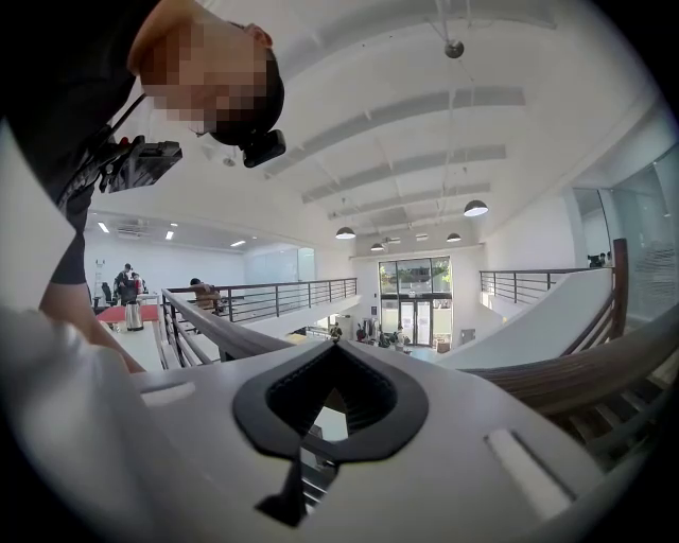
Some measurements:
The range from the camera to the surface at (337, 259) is 6.15 m.
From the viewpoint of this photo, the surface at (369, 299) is 6.99 m away.
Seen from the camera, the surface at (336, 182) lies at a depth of 3.60 m.
